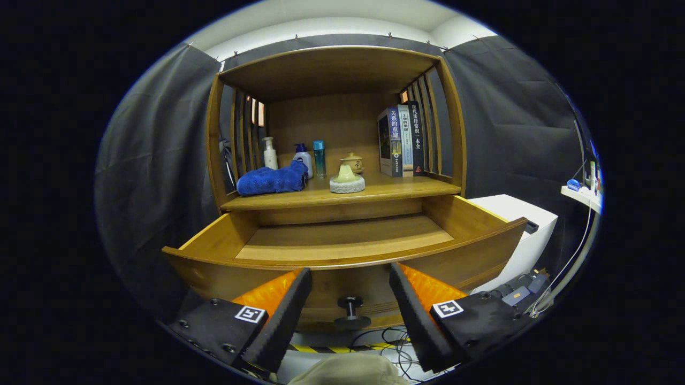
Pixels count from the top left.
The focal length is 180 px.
| sensor-to-countertop at column 406, row 188 distance | 33.3 centimeters |
| sensor-to-spot at pixel column 349, row 239 distance | 36.3 centimeters |
| sensor-to-blue cloth at column 273, row 180 distance | 34.9 centimeters |
| sensor-to-spot at pixel column 301, row 270 distance | 12.7 centimeters |
| sensor-to-spot at pixel column 419, row 254 distance | 13.6 centimeters |
